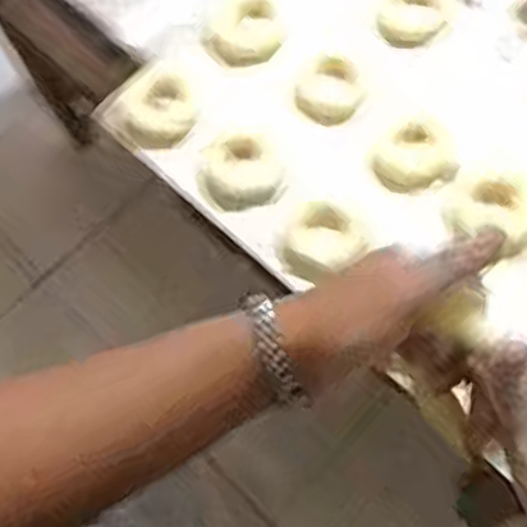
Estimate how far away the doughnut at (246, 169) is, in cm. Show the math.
Edge pixels: (198, 171), (285, 170)
Actual span ≈ 7.8 cm
Span in the image = √((285 - 198)² + (171 - 170)²) = 87 px
Focal length ≈ 880 px
Distance = focal length × actual span / span in the image = 880 × 7.8 / 87 = 78.9 cm
